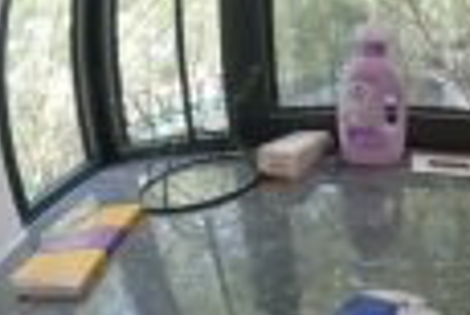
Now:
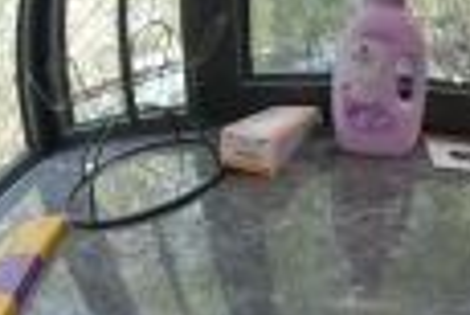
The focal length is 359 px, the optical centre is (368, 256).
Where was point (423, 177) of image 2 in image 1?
[404, 180]
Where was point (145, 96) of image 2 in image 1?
[192, 121]
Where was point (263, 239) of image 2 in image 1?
[288, 216]
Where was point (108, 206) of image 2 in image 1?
[172, 199]
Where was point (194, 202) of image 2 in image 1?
[238, 198]
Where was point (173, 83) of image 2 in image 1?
[216, 112]
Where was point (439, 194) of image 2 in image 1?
[412, 189]
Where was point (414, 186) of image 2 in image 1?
[395, 185]
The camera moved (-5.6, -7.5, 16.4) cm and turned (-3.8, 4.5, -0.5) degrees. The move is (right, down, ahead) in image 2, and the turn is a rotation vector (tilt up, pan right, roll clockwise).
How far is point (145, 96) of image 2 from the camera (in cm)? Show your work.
Match in image 1: (192, 121)
Lens distortion: too large to triangulate
Estimated depth ≈ 54.4 cm
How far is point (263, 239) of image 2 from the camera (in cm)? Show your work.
Match in image 1: (288, 216)
Lens distortion: small
Without the rotation = (288, 216) rotated by (3.8, -4.5, 0.5) degrees = (257, 190)
Parallax in y = 190 - 239 = -49 px
Pixels from centre = 190 - 256 = -66 px
Depth = (focal length × move down - pixels from centre × move ahead) / parallax = (359 × (-7.5) - (-66) × 16.4) / (-49) = (-2692.5 - (-1082.4)) / (-49) = -1610.1 / (-49) = 32.9 cm
